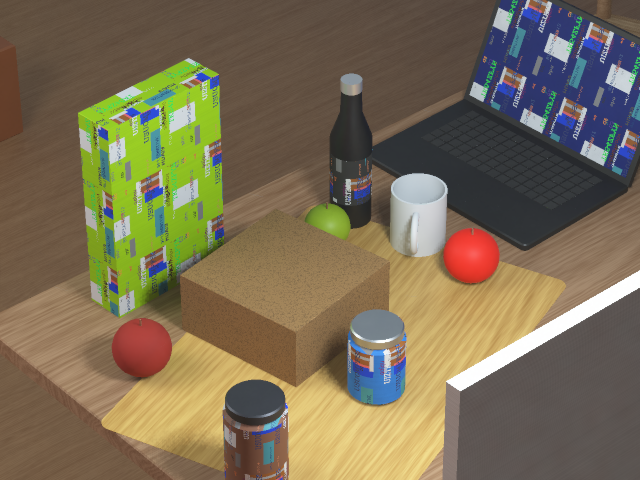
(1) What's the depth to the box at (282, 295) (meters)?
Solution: 2.96
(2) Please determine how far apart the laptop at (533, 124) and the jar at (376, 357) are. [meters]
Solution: 0.69
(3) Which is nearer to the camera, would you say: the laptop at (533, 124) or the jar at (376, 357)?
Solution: jar
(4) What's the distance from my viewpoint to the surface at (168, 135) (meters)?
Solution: 2.98
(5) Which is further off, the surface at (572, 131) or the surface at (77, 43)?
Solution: surface at (77, 43)
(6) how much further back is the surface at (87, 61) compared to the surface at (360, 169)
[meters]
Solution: 1.90
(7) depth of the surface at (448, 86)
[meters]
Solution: 5.00
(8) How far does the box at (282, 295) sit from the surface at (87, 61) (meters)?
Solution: 2.23
